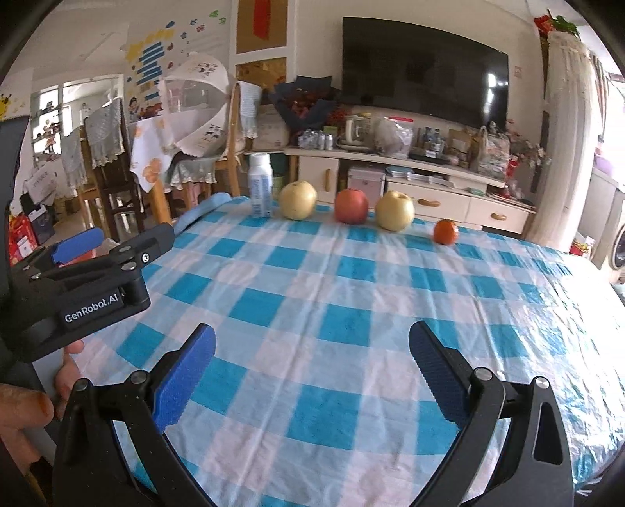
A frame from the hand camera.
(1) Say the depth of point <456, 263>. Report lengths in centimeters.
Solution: Somewhere near 37.6 cm.
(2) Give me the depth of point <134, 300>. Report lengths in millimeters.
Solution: That's 77 mm.
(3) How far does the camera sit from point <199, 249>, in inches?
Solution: Roughly 15.5 in.
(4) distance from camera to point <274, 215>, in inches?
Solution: Estimated at 20.4 in.
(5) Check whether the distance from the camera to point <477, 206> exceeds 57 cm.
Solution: Yes
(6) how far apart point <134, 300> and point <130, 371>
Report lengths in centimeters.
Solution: About 19.8 cm apart.
